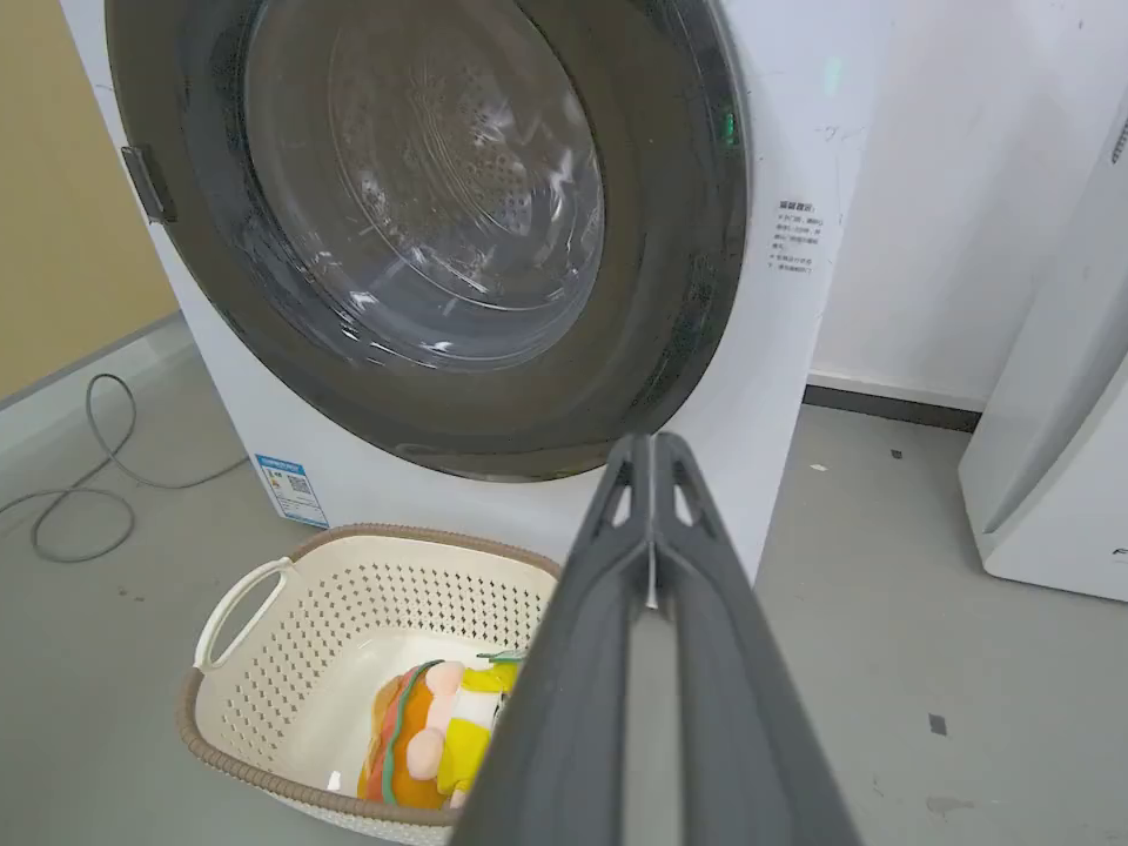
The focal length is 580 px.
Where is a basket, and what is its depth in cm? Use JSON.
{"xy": [395, 597], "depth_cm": 62.3}
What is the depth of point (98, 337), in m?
0.988
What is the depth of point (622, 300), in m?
0.394
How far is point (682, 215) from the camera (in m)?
0.340
